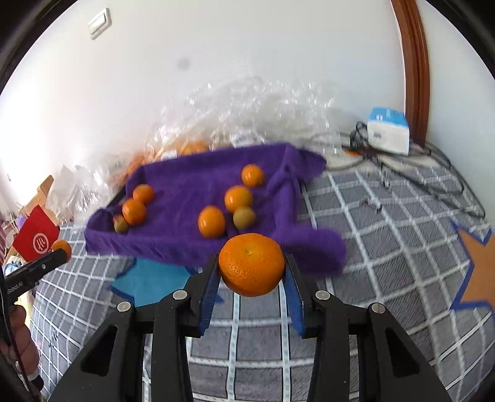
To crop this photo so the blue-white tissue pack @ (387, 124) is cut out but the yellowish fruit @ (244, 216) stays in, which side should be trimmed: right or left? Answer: Right.
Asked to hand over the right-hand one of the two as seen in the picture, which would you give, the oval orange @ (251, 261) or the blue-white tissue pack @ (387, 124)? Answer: The blue-white tissue pack.
